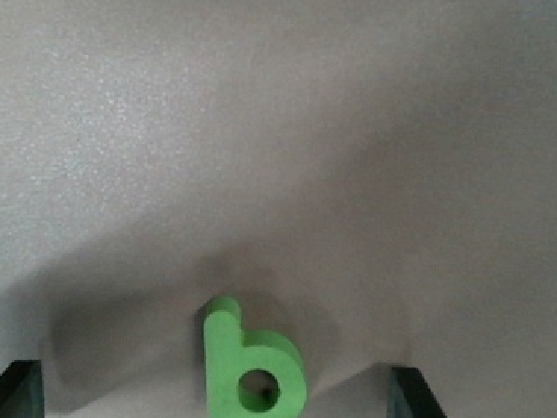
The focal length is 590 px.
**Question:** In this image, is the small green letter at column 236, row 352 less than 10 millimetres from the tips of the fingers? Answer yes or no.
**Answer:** no

